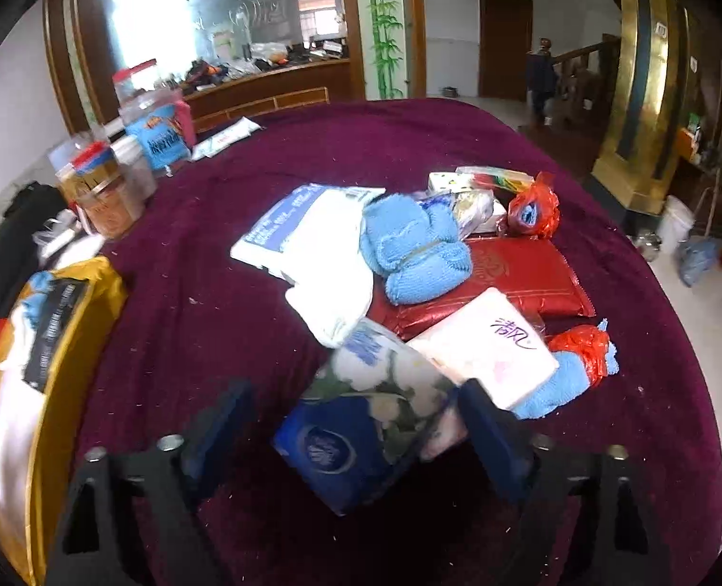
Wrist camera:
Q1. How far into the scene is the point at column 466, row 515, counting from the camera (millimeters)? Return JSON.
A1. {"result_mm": 105}

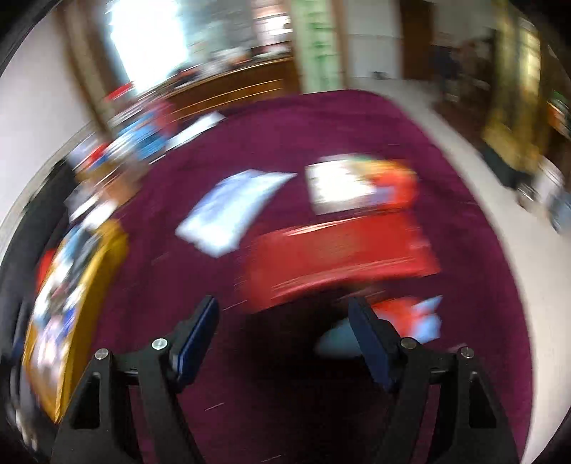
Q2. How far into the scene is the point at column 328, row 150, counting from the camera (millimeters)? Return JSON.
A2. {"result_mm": 339}

